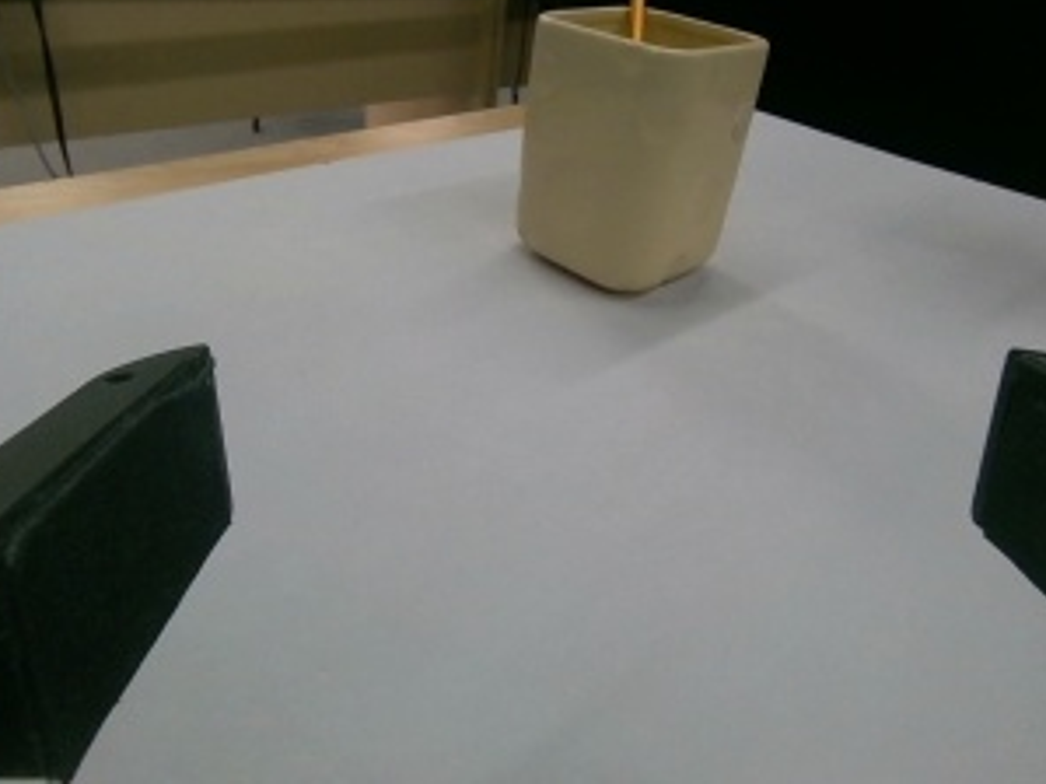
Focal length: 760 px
the cup width ... 10 centimetres
